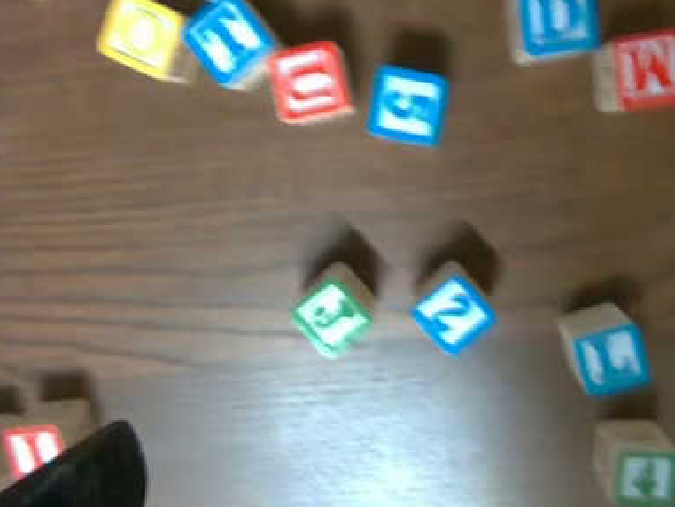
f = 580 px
**Question:** quick q: pixel (486, 495) farther from cam than pixel (617, 144)? Yes or no?
**Answer:** Yes.

**Question:** Estimate the camera's range to pixel (6, 435). Measure in cm.
**Answer:** Roughly 31.4 cm.

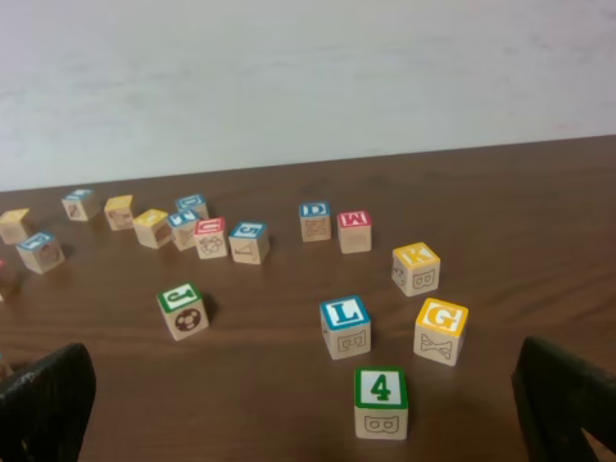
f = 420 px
**Question:** quick q: pixel (99, 334) farther from cam than pixel (497, 44)? Yes or no?
**Answer:** No.

**Question:** Estimate the camera's range to pixel (19, 248). Measure in cm.
**Answer:** Roughly 42.1 cm.

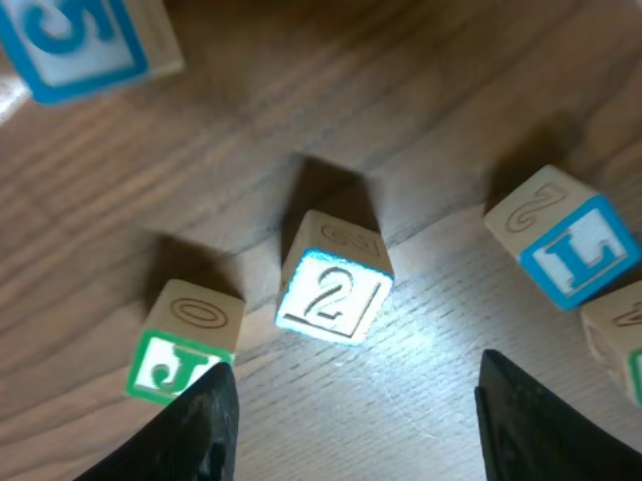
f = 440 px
**Question:** quick q: pixel (44, 107) farther from cam than pixel (577, 330)? Yes or no?
**Answer:** No.

**Question:** Estimate the camera's range to pixel (428, 47). Measure in cm.
**Answer:** Roughly 13.1 cm.

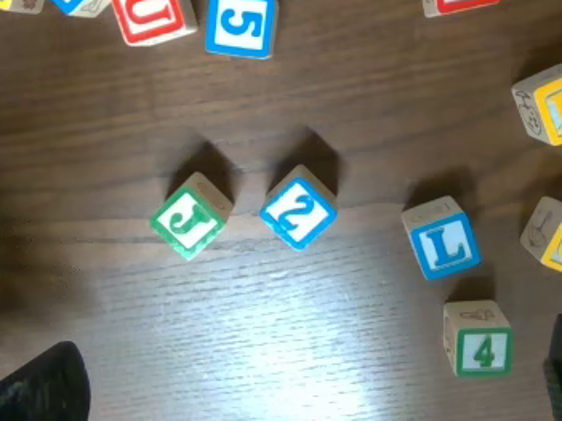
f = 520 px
**Question:** Estimate the camera's range to pixel (353, 263). Measure in cm.
**Answer:** Roughly 30.4 cm.

